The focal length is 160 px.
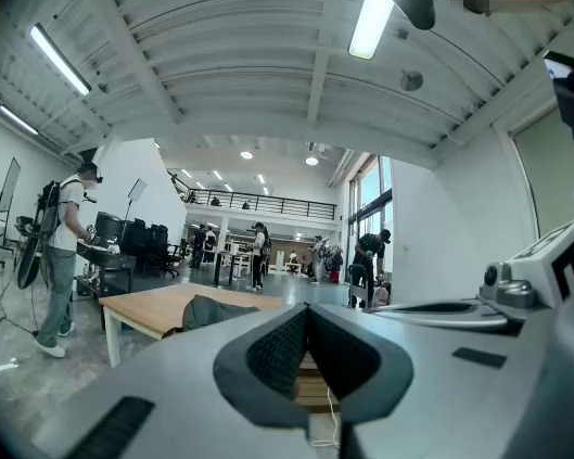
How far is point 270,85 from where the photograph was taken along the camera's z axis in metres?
1.440

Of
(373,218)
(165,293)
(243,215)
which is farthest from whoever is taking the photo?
(243,215)

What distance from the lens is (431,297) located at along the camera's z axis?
175.4cm

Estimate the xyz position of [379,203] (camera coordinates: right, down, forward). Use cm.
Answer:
(254.1, -71.5, 405.9)

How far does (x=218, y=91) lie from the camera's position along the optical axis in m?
1.560

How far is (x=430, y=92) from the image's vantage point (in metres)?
0.991

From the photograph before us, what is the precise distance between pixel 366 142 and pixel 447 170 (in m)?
1.301

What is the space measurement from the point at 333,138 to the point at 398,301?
2953 mm

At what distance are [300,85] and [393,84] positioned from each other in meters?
0.977

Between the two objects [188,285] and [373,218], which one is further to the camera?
[373,218]

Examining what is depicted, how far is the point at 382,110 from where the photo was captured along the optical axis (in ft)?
4.728

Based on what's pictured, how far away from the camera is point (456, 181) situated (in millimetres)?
1469

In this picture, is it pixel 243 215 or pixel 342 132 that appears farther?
pixel 243 215

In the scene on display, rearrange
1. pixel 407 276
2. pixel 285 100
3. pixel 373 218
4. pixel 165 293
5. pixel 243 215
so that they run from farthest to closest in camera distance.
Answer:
pixel 243 215 > pixel 373 218 > pixel 407 276 > pixel 285 100 > pixel 165 293

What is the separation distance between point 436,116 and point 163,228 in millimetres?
5603

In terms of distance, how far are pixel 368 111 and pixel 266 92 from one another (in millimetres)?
1222

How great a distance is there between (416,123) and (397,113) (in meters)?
0.316

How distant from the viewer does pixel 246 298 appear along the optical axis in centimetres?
138.1

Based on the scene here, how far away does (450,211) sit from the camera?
1.581 metres

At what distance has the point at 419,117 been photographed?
4.436 ft

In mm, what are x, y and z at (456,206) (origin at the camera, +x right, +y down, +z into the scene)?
(2208, -282, 1489)

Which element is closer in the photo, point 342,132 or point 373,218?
point 342,132

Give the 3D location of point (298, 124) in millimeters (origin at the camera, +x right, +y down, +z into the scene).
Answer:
(127, -1333, 1841)
